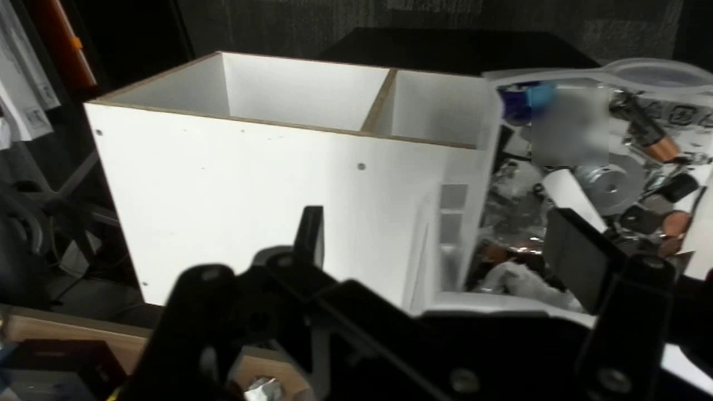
<question>Is pixel (368, 186) set back farther from the camera than pixel (547, 250)? Answer in JSON.</question>
<answer>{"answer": true}</answer>
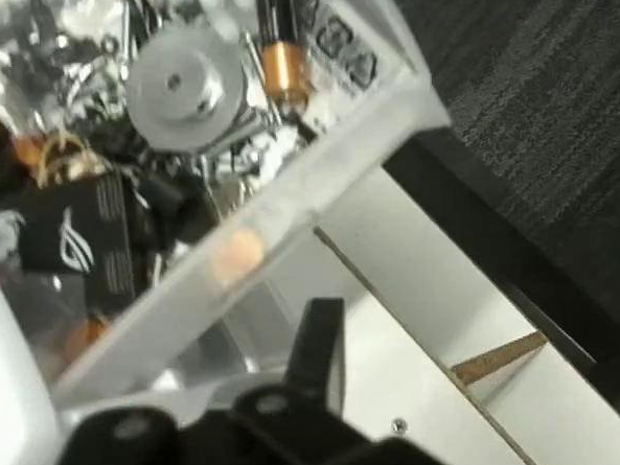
<question>Is pixel (609, 1) set back farther from the camera than pixel (367, 389)? Answer in JSON.</question>
<answer>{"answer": true}</answer>
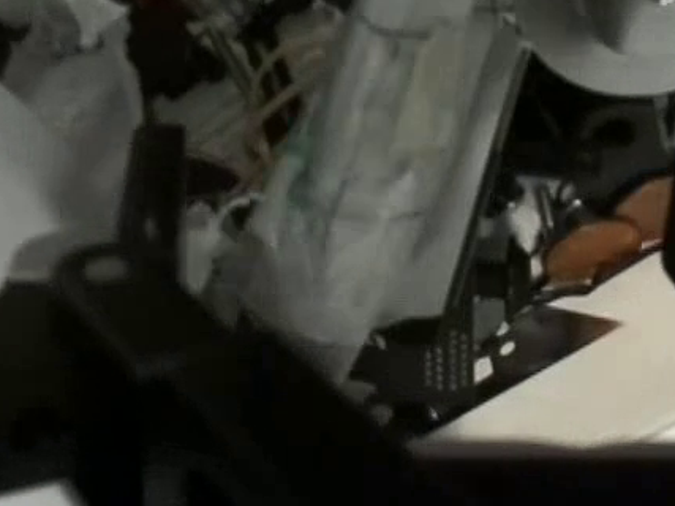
<question>Is pixel (655, 495) set back farther from the camera than pixel (549, 8)? Answer in JSON.</question>
<answer>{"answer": false}</answer>
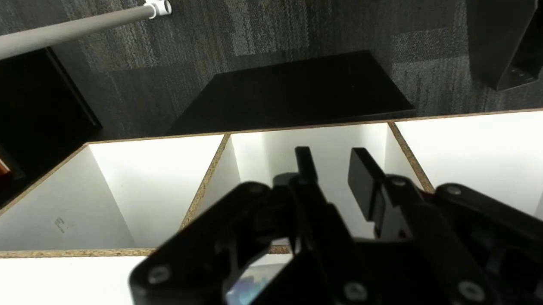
<question>Is pixel (167, 111) set back farther from the camera than pixel (163, 212)? Answer in JSON.</question>
<answer>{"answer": true}</answer>
